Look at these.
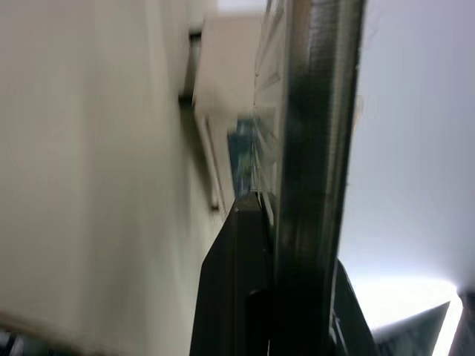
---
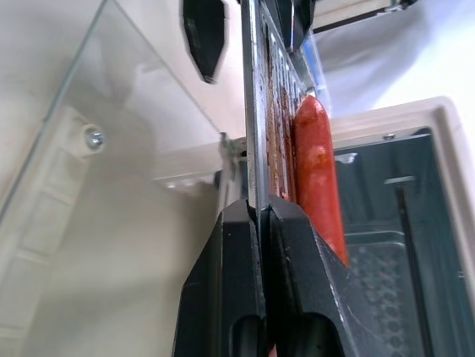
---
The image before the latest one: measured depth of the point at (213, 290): 0.060 m.
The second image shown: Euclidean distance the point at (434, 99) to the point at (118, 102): 0.220 m.
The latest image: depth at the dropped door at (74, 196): 0.194 m.
